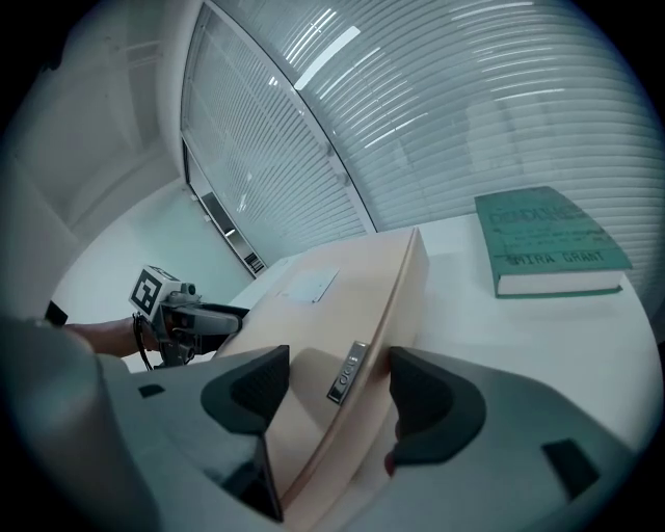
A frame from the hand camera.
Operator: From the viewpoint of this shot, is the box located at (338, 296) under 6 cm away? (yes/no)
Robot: No
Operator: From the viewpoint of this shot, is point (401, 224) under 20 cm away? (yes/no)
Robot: No
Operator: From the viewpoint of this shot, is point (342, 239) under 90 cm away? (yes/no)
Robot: Yes
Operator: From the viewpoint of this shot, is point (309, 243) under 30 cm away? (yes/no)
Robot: No
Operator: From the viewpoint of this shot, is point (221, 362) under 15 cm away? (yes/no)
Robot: Yes
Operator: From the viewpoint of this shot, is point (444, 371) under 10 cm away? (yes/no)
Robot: Yes
